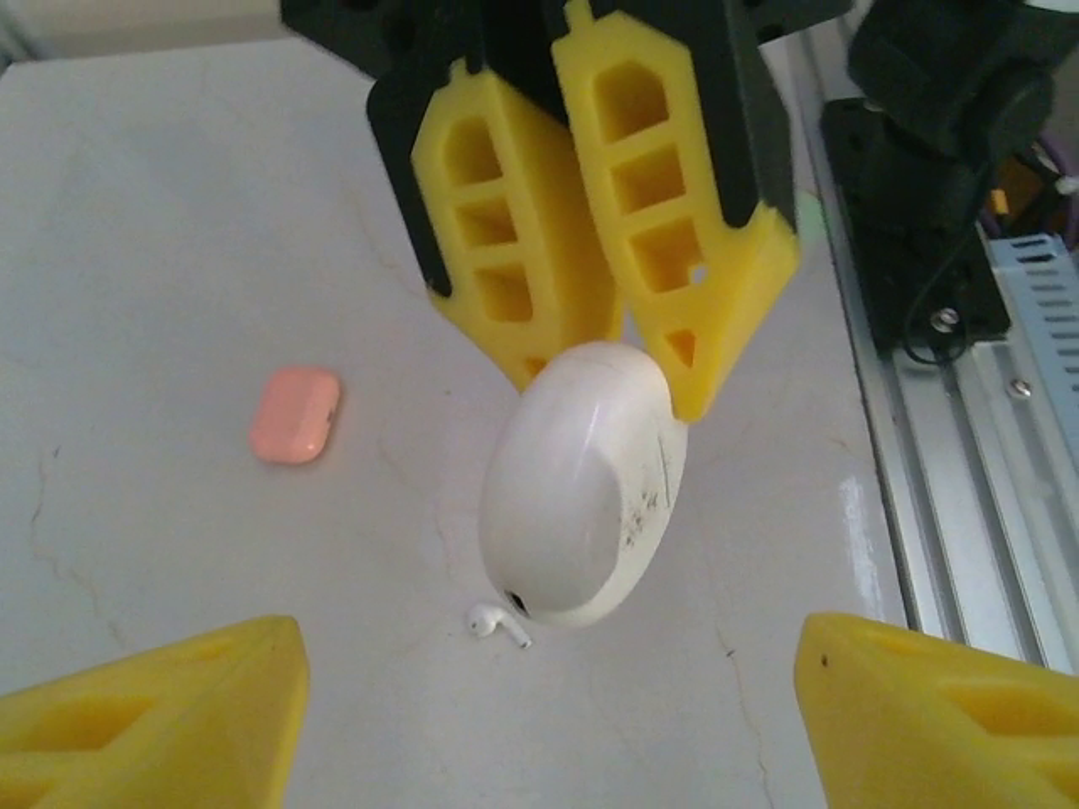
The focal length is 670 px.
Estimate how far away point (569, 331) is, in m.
0.116
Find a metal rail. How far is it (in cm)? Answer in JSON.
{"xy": [944, 506], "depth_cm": 32.3}
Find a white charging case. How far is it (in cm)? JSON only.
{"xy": [582, 489], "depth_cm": 9.3}
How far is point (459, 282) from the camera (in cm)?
12.0
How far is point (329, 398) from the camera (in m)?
0.382
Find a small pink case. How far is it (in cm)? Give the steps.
Pixel: (295, 415)
Edge pixels: (280, 463), (311, 365)
Size in pixels = √((311 - 280)² + (463 - 365)²) = 103 px
Physical size ≈ 6.0 cm
Depth = focal length × physical size / size in pixels = 670 × 6.0 / 103 = 39.0 cm
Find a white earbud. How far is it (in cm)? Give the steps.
Pixel: (498, 617)
Edge pixels: (467, 616), (526, 630)
Size in pixels = √((526 - 467)² + (630 - 616)²) = 61 px
Physical size ≈ 3.0 cm
Depth = focal length × physical size / size in pixels = 670 × 3.0 / 61 = 33.0 cm
